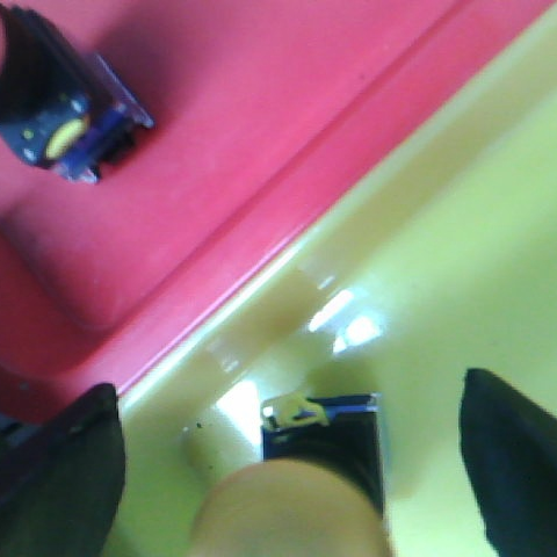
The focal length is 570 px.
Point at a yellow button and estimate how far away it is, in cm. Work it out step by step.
Pixel: (73, 130)
Endpoints: (46, 156), (83, 118)
Apparent span = √((83 - 46)² + (156 - 118)²) = 53 px
Real span ≈ 1.5 cm
Distance = focal length · real span / apparent span = 570 · 1.5 / 53 = 16.1 cm
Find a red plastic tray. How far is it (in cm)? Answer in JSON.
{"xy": [60, 284], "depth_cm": 19.4}
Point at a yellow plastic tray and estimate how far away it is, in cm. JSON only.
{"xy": [496, 248], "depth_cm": 16.6}
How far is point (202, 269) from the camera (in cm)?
15.3
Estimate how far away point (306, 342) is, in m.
0.178
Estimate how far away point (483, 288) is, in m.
0.167
